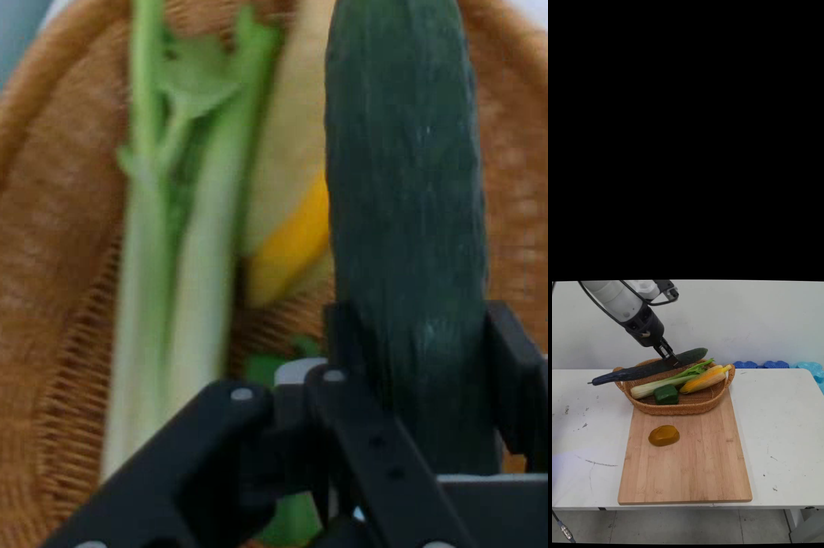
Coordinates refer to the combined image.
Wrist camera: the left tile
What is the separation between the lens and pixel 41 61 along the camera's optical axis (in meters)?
0.366

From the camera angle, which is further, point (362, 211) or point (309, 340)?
point (309, 340)

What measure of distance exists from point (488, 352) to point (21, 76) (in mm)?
270

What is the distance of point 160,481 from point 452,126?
0.299 ft

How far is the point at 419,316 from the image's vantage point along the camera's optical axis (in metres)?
0.163

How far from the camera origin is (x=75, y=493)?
39.3cm

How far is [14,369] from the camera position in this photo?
1.311 ft

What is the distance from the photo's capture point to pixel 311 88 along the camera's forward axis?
13.06 inches

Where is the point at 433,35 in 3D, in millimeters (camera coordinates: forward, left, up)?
(166, -32, 48)

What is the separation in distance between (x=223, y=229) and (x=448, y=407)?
217mm

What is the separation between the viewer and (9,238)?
1.270ft

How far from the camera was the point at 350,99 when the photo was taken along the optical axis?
170 millimetres

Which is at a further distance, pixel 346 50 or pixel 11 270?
pixel 11 270

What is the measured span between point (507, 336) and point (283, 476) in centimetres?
5.3

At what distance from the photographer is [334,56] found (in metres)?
0.178

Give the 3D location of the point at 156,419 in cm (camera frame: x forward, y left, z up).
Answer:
(36.0, 5.1, -6.4)

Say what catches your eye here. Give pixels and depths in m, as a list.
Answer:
- cucumber [404,201]: 0.163 m

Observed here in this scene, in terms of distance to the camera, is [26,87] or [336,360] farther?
[26,87]
